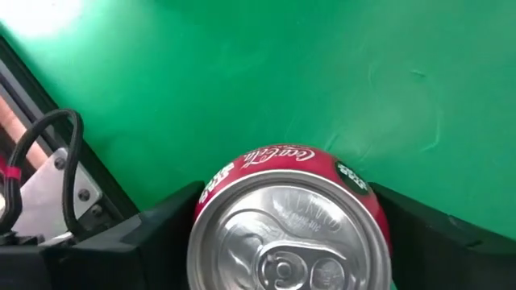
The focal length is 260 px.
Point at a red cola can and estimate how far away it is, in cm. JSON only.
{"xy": [289, 234], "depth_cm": 7.6}
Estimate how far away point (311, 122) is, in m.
0.187
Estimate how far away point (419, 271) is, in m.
0.073
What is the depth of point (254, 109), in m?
0.193
